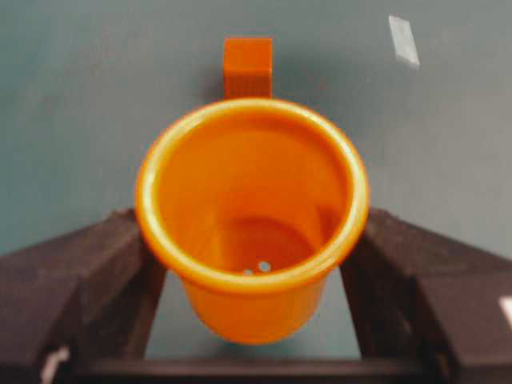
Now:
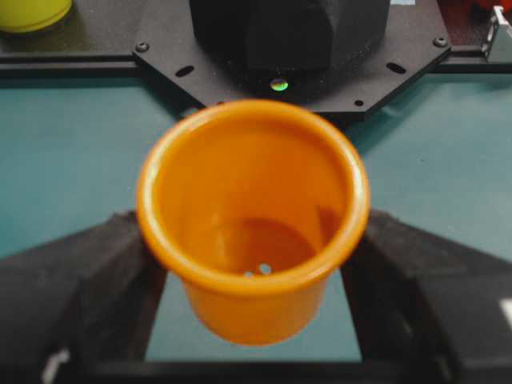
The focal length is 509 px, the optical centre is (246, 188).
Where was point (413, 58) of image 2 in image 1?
out of view
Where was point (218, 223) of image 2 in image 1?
moved
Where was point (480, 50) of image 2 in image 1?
out of view
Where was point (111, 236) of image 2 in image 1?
on the gripper
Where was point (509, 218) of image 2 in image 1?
out of view
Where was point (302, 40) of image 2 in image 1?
out of view
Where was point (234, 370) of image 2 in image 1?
on the gripper
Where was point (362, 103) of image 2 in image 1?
out of view
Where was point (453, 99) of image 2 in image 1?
out of view
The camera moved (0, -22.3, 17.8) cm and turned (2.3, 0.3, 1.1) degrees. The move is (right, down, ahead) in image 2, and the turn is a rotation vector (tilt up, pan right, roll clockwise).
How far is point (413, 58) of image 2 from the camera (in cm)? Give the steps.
In image 1: out of view, so can't triangulate
Depth by eye: about 23.9 cm
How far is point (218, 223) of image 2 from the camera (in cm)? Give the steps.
In image 1: it moved, so can't triangulate
Depth by eye: about 15.6 cm
